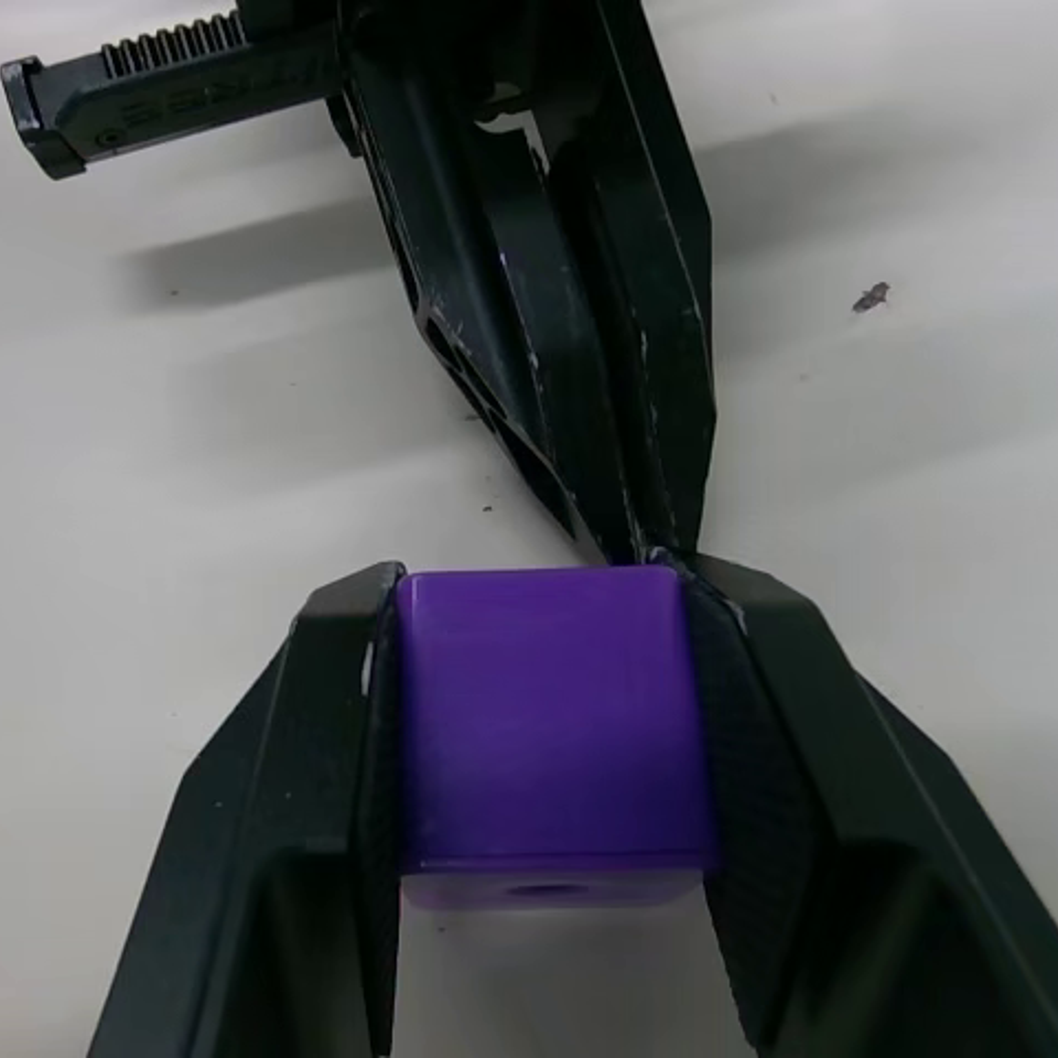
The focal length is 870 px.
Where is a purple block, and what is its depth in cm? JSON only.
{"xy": [552, 726], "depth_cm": 7.7}
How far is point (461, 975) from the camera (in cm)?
8.9
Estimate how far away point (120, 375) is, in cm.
13.1
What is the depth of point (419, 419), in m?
0.124
